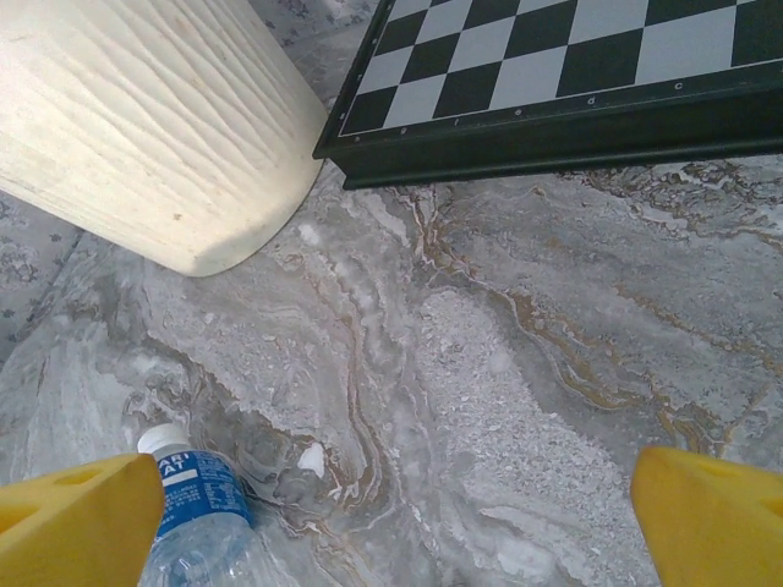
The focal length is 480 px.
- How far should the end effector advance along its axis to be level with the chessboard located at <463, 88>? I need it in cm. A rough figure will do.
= 26
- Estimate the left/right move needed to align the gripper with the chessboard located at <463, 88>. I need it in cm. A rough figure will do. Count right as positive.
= 4
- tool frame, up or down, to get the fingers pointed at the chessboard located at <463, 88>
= up
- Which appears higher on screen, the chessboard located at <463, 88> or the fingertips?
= the chessboard located at <463, 88>
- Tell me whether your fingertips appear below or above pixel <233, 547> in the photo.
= above
